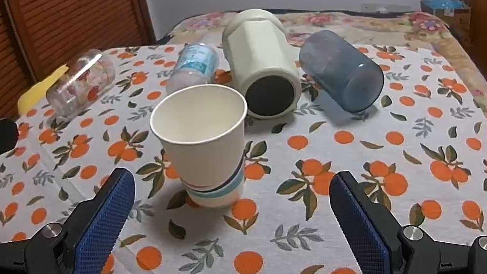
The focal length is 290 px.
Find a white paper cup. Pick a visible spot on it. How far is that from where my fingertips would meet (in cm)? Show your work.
Where the fingertips would meet: at (234, 174), depth ~ 12.9 cm
White paper cup: at (197, 123), depth ~ 23.0 cm
Forward = object depth - fingertip depth = 23.0 - 12.9 = 10.1 cm
Right of the fingertips ~ -3.0 cm
Down from the fingertips ~ -1.4 cm
Distance = sqrt(forward**2 + right**2 + down**2) = sqrt(10.1**2 + (-3.0)**2 + (-1.4)**2) = 10.6 cm
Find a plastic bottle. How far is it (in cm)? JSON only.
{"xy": [347, 74], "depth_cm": 28.3}
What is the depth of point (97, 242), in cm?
7.5
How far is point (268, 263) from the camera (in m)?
0.18
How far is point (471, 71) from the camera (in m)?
0.77
